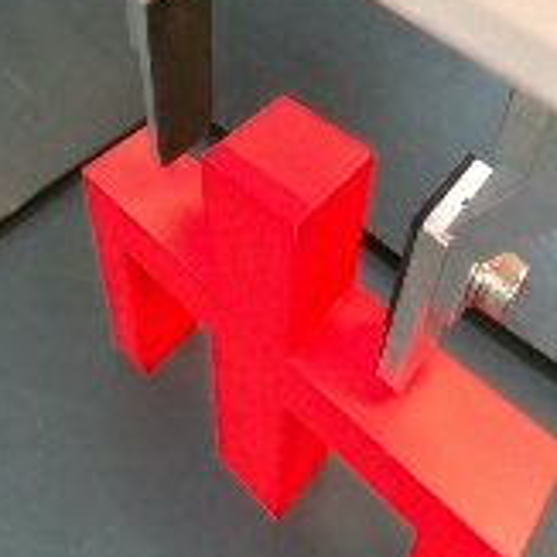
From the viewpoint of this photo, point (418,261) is 113 mm away.
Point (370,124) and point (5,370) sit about 188 mm from each other.
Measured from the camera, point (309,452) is 186 mm away.
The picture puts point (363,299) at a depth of 154 mm.
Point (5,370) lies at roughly 215 mm from the camera.
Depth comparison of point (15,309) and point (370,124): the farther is point (370,124).
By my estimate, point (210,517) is 185 mm from the camera.
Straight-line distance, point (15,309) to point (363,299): 164 mm.
